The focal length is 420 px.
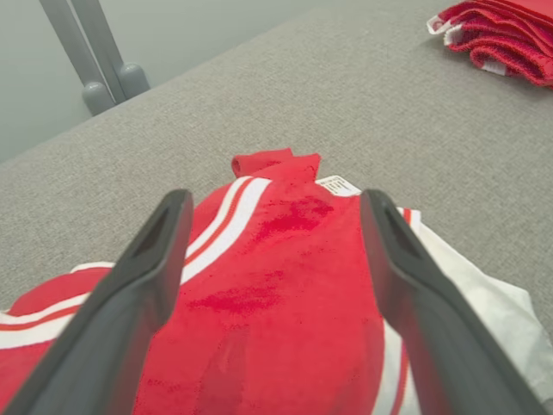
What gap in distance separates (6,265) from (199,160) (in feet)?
0.500

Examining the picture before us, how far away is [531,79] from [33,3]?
59.0 cm

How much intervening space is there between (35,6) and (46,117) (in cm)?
16.7

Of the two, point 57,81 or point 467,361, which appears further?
point 57,81

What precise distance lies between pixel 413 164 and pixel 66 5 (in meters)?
0.531

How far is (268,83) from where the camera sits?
38.6 centimetres

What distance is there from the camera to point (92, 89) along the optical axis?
64.9 cm

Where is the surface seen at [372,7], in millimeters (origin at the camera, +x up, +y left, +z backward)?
(233, -112, -476)

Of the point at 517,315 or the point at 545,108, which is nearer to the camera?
the point at 517,315

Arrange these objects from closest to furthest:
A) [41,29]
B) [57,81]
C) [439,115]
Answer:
[439,115] < [41,29] < [57,81]

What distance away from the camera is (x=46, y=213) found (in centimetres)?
30.8

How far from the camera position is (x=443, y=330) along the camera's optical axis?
0.070 meters

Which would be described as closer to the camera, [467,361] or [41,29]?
[467,361]

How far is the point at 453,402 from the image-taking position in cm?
6.3

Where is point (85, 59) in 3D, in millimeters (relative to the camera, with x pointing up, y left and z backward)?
(228, 294, -619)

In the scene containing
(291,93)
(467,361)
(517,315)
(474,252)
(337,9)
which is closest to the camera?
(467,361)

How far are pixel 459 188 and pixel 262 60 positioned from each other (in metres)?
0.234

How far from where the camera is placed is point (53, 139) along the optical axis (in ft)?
1.269

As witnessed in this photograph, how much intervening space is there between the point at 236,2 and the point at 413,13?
15.06 inches

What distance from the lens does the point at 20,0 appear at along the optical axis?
1.688ft

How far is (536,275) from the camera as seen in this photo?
25.3 cm

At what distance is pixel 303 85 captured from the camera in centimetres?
37.8

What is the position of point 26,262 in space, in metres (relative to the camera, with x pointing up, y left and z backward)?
(-0.037, 0.170, -0.279)
